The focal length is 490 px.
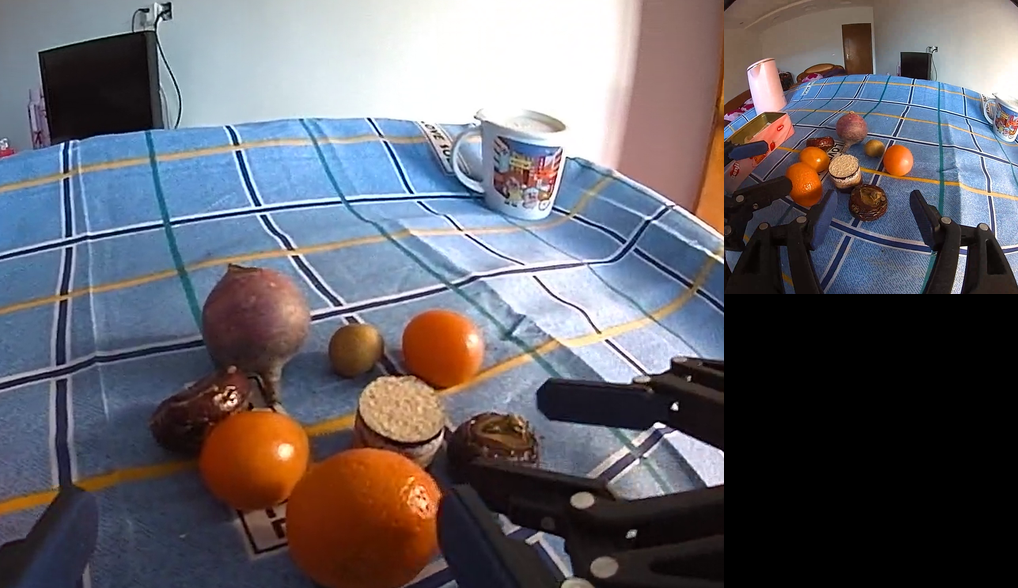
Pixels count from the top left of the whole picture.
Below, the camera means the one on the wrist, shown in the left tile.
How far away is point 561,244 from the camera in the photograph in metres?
0.423

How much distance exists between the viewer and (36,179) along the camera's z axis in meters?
0.336

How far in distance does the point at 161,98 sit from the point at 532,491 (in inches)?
65.04

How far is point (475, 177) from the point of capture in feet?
1.648

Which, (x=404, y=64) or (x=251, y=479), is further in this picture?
(x=404, y=64)

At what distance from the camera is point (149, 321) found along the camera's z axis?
9.61 inches

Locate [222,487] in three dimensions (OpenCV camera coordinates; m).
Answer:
(-0.044, 0.062, 0.142)

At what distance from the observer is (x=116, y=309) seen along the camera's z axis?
250mm

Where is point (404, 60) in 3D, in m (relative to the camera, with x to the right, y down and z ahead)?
(0.139, -0.631, 1.199)

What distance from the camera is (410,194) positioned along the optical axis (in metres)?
0.466

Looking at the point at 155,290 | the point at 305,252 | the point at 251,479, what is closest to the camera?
the point at 251,479

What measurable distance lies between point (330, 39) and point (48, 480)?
1.371 metres

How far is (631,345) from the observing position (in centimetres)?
28.7

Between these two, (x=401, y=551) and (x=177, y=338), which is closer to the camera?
(x=401, y=551)

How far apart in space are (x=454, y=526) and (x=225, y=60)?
1636 mm

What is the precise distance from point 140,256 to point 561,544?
11.95 inches

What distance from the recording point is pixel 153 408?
188mm

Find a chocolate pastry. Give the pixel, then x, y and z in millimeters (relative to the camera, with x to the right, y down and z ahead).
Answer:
(494, 440), at (51, 52, 170)
